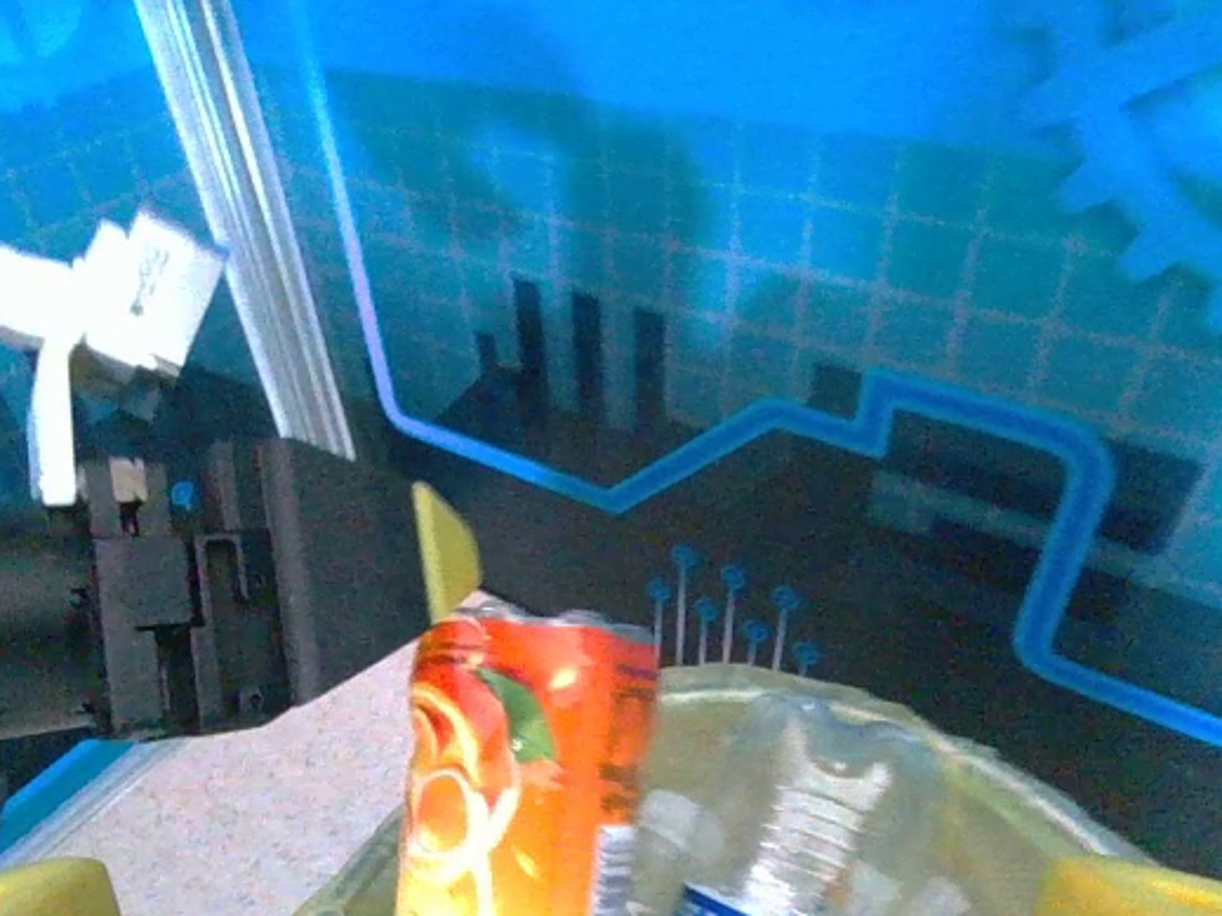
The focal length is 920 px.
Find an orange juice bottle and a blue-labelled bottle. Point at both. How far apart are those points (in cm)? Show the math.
Orange juice bottle: pixel (530, 705), depth ≈ 21.6 cm
Blue-labelled bottle: pixel (827, 811), depth ≈ 28.6 cm
Difference across the image ≈ 10.0 cm
Depth difference = 28.6 - 21.6 = 7.0 cm
Total distance = √(difference across the image² + depth difference²) = √(10.0² + 7.0²) = 12.2 cm
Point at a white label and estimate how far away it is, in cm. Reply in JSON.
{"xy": [618, 839], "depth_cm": 22.1}
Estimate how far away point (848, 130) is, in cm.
39.1
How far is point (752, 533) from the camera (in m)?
0.561
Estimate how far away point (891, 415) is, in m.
0.457
